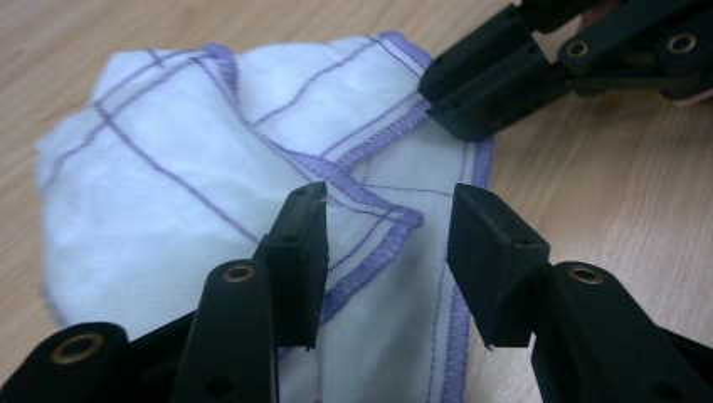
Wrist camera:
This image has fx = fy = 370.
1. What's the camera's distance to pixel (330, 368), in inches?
4.2
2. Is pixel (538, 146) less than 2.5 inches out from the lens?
no
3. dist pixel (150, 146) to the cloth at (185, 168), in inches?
0.5
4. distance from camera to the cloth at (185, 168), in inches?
4.3
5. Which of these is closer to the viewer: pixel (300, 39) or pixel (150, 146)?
pixel (150, 146)
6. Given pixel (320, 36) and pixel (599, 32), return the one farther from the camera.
pixel (320, 36)
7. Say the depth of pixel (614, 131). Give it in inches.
5.9
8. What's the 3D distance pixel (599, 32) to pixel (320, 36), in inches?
5.2
